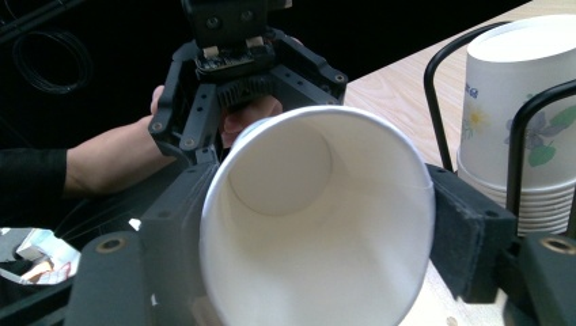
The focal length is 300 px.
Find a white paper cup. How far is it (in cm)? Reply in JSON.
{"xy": [317, 230], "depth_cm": 12.1}
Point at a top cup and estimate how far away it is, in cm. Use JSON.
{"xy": [520, 61], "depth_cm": 14.0}
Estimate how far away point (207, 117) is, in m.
0.156
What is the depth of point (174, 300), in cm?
6.5
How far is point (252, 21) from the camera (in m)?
0.176
